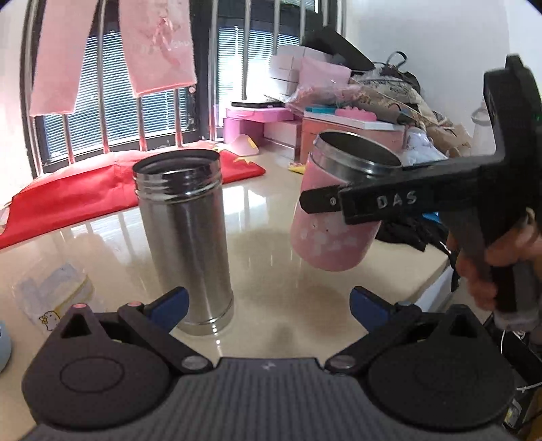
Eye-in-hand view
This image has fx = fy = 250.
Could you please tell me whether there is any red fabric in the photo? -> Yes, there is red fabric along the far side of the table.
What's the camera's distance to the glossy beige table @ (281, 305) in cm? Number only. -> 25.1
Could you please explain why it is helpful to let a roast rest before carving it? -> Resting lets the juices settle back through the meat, so less is lost when it is carved.
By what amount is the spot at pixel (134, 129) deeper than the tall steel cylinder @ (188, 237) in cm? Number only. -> 59.1
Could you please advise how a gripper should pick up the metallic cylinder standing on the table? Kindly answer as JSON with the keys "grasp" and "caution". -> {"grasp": "Close the fingers evenly around the middle of its upright sides and lift straight up.", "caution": "Grip gently but firmly, as the smooth surface may slip, and keep it upright in case it holds something."}
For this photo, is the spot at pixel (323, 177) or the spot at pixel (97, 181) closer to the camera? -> spot at pixel (323, 177)
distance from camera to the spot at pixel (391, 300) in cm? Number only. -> 25.4
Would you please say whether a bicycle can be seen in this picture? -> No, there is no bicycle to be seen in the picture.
